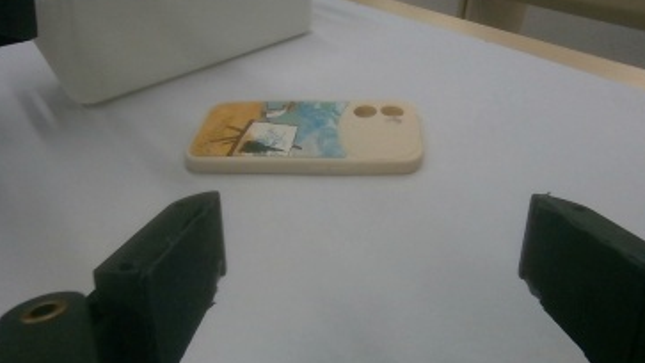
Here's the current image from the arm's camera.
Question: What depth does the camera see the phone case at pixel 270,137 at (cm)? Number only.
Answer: 27.7

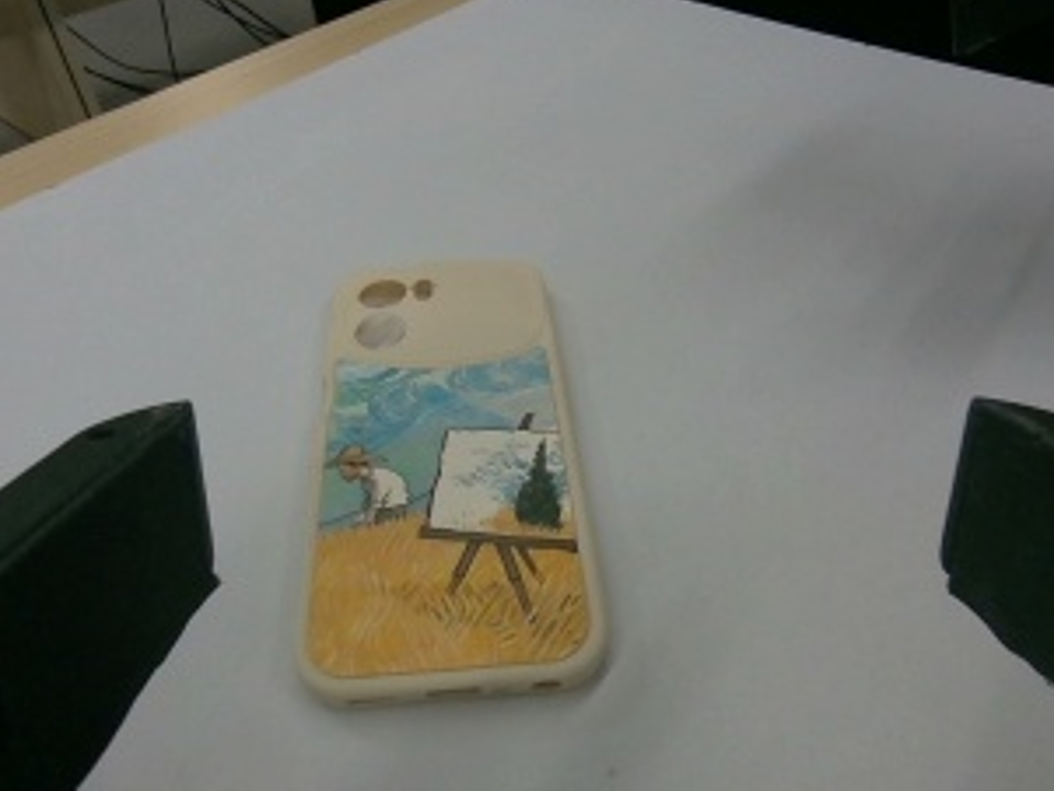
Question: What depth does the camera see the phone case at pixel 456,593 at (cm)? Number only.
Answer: 19.4

